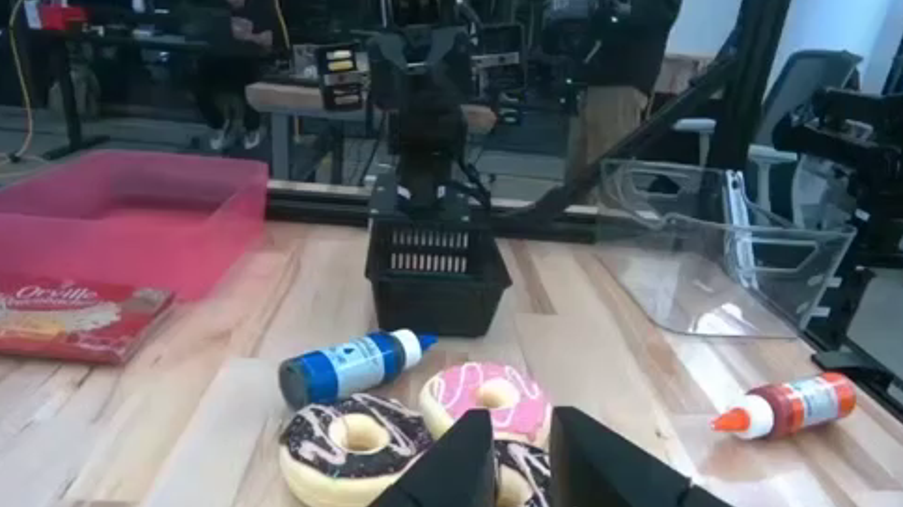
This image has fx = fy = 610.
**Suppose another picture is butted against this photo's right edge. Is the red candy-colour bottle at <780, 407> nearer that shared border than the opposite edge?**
yes

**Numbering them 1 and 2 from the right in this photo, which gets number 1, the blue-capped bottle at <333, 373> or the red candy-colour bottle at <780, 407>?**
the red candy-colour bottle

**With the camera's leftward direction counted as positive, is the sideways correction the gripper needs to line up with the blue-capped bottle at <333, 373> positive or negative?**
positive

